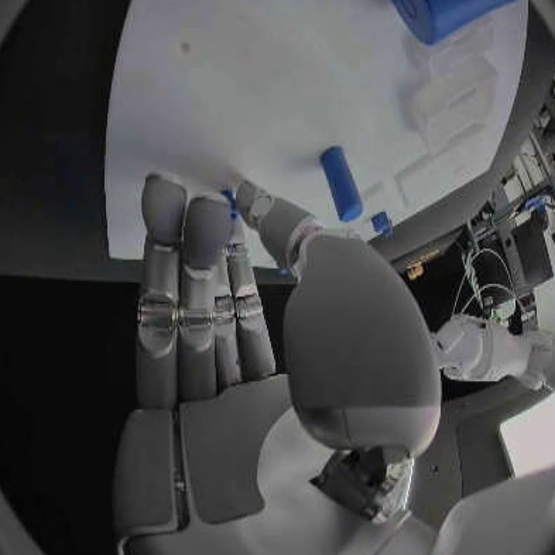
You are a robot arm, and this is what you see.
At what distance from the camera does the spot at (413,105) appear? A rough figure will do. Tell me briefly.
Maybe 3 in.

Can you tell me whether the spot at (336,75) or the pin at (342,184) is closer to the camera? Tell me briefly.
Should be the spot at (336,75).

How far does the spot at (116,229) lie from the point of view of this shot? A rough figure will do. Tell me briefly.
5 in or so.

How far is the spot at (311,126) from me, looking through this camera? A rough figure will do. Answer in a sentence.
I'd say 4 in.

In this picture, how far from the camera is the spot at (396,182)? A rough figure will do. Tell me briefly.
Roughly 7 in.

